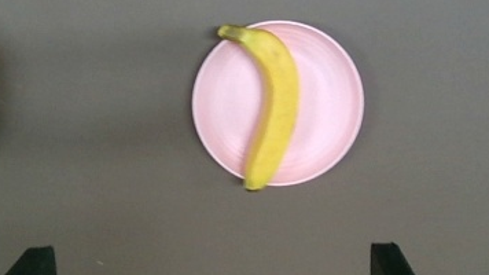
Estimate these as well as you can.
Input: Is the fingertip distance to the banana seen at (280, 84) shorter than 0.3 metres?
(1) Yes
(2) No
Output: (2)
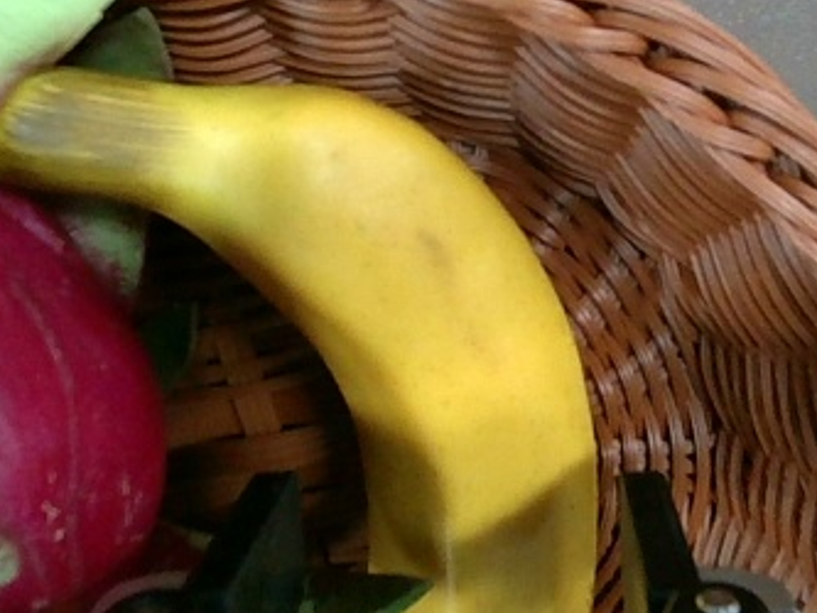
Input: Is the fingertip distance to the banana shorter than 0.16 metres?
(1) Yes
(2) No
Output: (1)
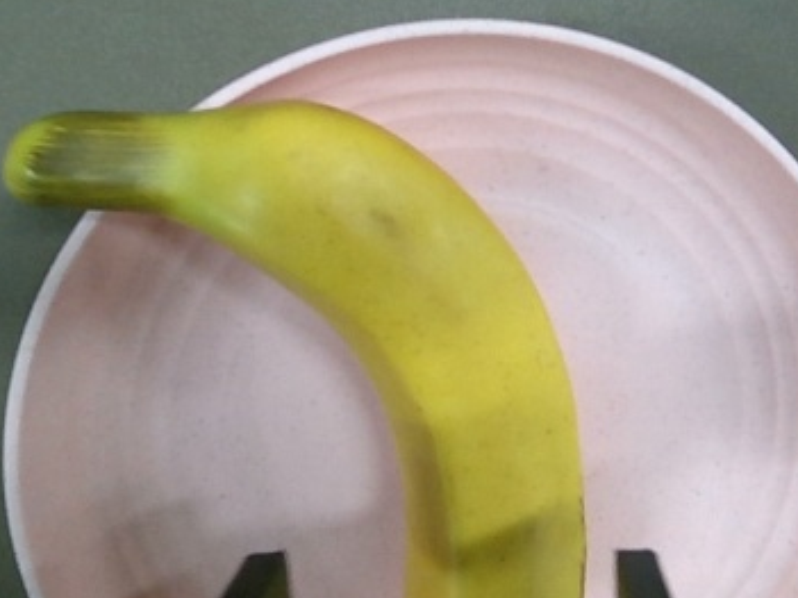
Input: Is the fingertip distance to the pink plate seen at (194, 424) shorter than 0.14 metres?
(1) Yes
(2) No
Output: (1)
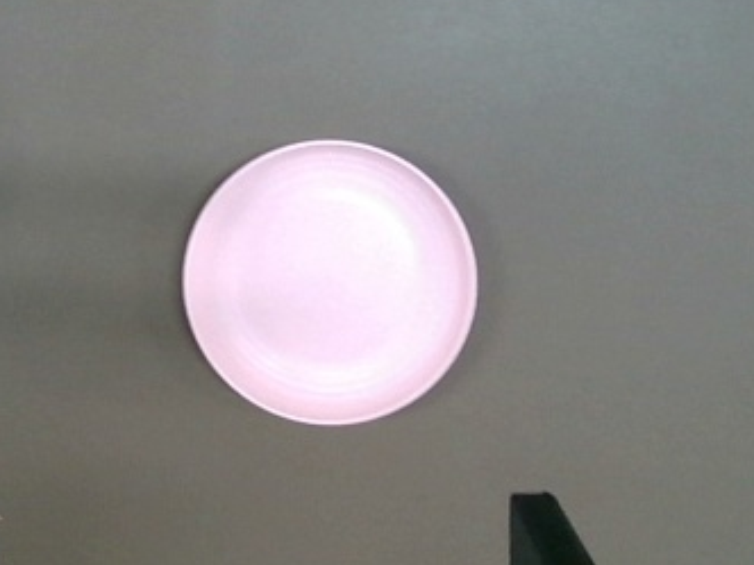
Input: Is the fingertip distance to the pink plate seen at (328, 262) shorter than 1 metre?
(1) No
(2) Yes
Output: (2)
